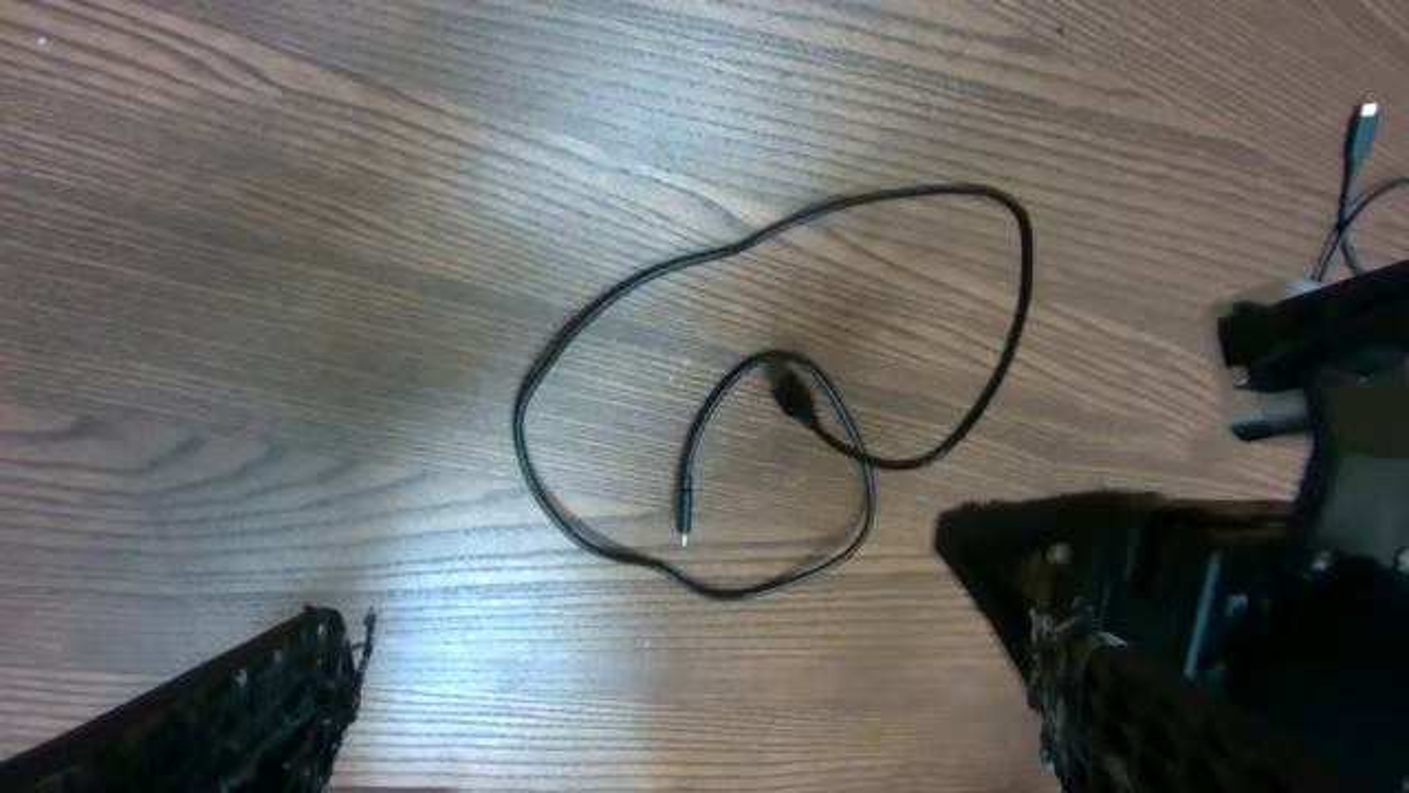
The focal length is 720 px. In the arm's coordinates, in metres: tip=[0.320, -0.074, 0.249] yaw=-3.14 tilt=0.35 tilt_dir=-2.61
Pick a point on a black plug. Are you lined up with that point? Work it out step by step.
Black plug: at (789, 388)
Where the gripper would land: (537, 319)
Gap right in the picture ≈ 0.127 m
Gap up in the picture ≈ -0.041 m
Picture right, in the arm's axes = (cos(yaw), sin(yaw)) = (cos(-3.14), sin(-3.14)) = (-1.000, -0.002)
Picture up, in the arm's axes = (-sin(yaw), cos(yaw)) = (0.002, -1.000)
Move = gap right * picture right + gap up * picture up = 0.127 * (-1.000, -0.002) + (-0.041) * (0.002, -1.000) = (-0.127, 0.041) m
Target = tip + move = (0.320, -0.074) + (-0.127, 0.041) = (0.193, -0.033) m
Length of the move = sqrt((-0.127)^2 + 0.041^2) = 0.133 m
Lined up (within 0.02 m)? 0.133 >= 0.02, so no
